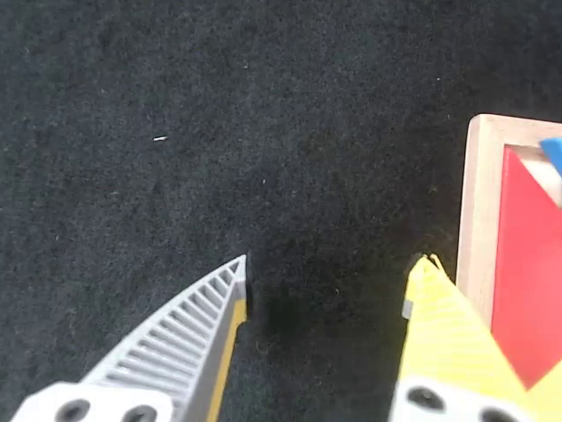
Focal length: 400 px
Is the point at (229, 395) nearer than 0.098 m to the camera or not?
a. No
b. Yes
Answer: a
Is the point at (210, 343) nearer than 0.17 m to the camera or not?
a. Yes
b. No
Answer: a
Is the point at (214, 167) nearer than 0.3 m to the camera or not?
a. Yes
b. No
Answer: a
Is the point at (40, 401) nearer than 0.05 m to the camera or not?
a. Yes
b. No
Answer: b
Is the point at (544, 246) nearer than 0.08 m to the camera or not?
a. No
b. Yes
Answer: a
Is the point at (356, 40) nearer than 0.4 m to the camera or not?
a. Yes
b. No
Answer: a
